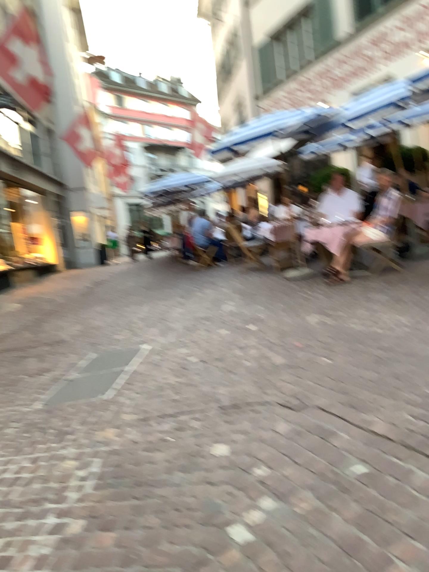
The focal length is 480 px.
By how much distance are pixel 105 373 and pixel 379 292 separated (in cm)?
266

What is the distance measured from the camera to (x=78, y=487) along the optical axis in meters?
2.52

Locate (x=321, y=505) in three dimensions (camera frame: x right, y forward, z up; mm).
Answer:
(457, 2012, -952)

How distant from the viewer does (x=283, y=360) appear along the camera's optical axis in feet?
12.4

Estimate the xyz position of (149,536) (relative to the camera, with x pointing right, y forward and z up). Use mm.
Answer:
(-273, 2039, -1099)

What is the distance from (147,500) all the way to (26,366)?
3065 mm

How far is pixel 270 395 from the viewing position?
315 centimetres

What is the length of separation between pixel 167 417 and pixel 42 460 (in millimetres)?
797

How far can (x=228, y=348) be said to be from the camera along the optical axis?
14.1 feet

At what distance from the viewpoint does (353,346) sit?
3.76m

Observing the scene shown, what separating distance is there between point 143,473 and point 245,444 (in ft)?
1.88

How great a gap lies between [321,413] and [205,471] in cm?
78

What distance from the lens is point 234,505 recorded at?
214 cm

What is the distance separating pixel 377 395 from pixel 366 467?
740 millimetres

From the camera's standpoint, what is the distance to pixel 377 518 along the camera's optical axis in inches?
73.8

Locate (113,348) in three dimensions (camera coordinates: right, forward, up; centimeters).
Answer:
(-104, 499, -72)

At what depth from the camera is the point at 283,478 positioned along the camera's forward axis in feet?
7.38

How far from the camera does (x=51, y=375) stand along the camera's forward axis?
14.8 feet
